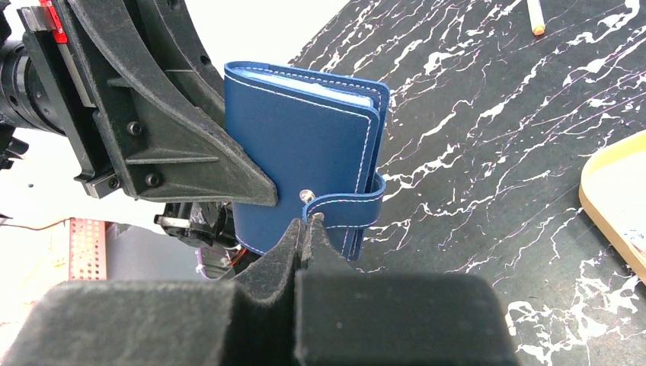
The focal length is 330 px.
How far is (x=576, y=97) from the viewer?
36.4cm

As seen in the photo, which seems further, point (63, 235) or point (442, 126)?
point (63, 235)

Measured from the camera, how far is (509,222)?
0.35m

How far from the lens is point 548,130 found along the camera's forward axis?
367 millimetres

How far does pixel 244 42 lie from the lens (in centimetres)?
64.6

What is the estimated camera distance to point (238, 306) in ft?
0.13

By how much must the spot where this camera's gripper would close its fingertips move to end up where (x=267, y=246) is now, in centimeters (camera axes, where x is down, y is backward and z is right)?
(1.7, -3.9, -2.4)

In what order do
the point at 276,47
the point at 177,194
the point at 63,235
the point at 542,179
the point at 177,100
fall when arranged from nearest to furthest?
the point at 177,100 → the point at 177,194 → the point at 542,179 → the point at 276,47 → the point at 63,235

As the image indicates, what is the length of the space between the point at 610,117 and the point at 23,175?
0.67 meters

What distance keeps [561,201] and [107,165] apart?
1.294 ft

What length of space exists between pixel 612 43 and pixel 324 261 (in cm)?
46.0

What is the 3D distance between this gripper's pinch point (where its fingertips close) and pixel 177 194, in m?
0.08

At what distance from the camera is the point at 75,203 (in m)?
0.40

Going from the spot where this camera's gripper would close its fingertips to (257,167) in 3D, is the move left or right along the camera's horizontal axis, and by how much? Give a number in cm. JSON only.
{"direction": "left", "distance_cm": 2.4}

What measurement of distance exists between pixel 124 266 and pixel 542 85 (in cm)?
80.6

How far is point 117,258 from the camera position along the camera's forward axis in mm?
723

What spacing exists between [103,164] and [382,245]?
0.32 m

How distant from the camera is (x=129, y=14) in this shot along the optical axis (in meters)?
0.15

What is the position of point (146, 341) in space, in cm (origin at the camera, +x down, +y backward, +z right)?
(1.4, -3.0, -1.6)

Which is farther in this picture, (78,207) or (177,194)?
(78,207)

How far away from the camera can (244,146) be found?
0.16 m

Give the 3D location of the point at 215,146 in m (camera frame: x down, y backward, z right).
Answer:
(-0.019, -0.160, -0.052)

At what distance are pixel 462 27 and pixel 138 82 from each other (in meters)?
0.47

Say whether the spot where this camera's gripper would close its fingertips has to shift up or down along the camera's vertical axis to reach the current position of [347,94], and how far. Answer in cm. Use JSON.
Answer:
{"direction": "up", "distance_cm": 5.6}

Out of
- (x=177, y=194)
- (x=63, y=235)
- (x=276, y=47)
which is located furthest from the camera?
(x=63, y=235)

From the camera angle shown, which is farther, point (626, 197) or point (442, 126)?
point (442, 126)

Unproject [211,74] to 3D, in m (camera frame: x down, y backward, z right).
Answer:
(-0.060, -0.177, -0.060)
